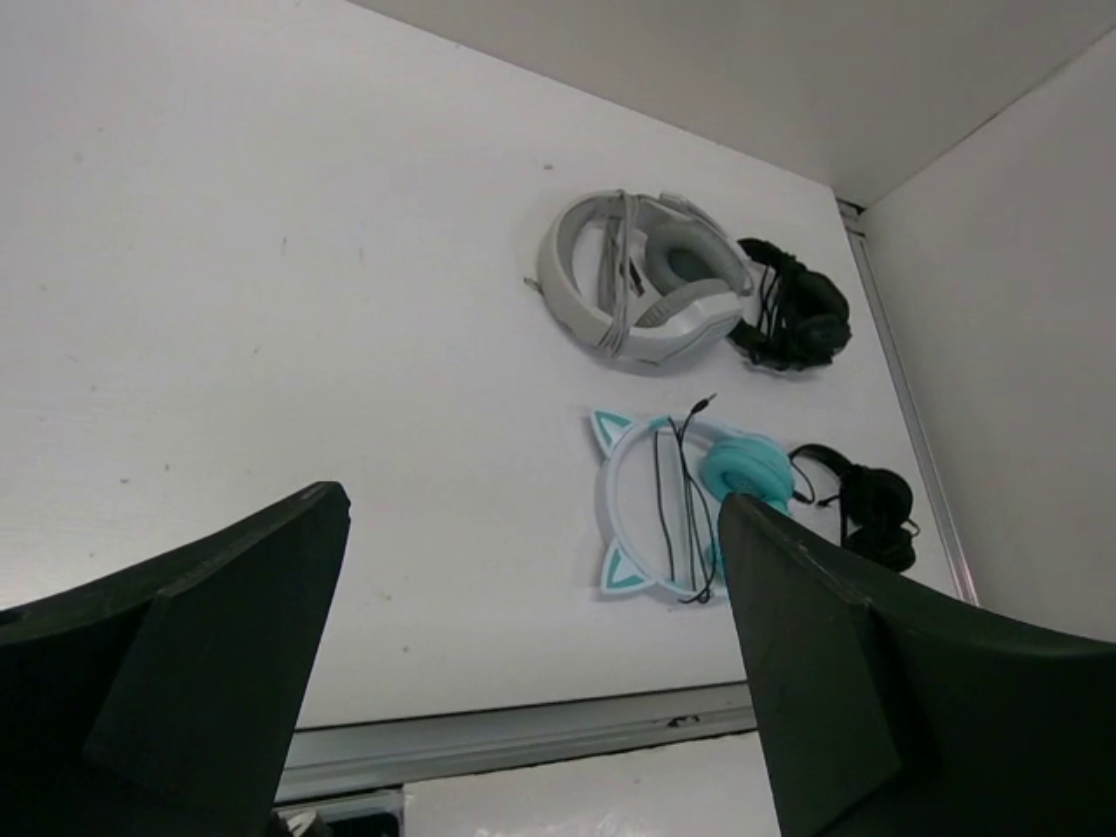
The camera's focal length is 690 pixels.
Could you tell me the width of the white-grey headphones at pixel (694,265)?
19.8 cm.

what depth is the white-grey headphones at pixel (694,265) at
72.0 cm.

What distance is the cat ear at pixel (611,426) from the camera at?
66.0 cm.

